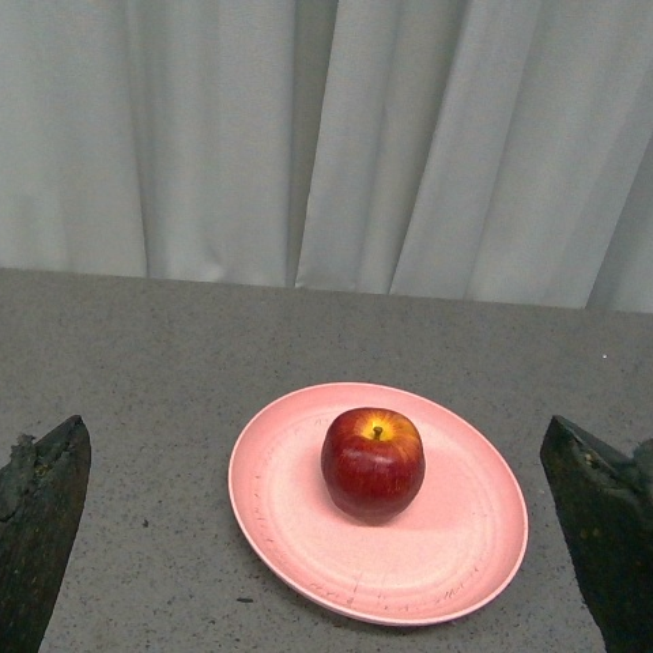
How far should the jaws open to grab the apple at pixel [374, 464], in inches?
2.9 in
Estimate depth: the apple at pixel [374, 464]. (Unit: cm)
37.8 cm
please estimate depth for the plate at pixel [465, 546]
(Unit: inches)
15.7 in
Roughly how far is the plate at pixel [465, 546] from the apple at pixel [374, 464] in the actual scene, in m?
0.100 m
